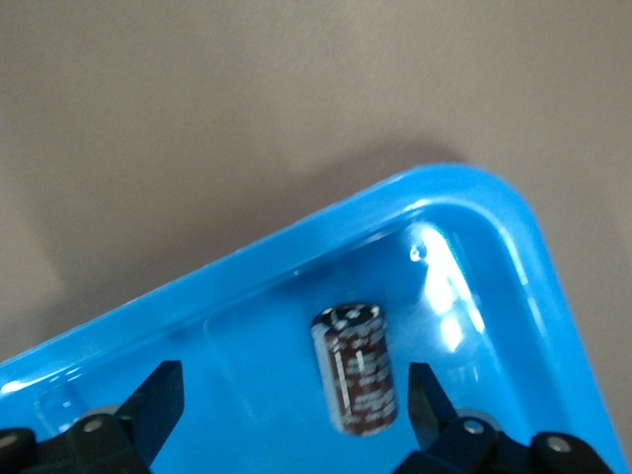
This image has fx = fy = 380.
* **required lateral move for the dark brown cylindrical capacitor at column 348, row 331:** right
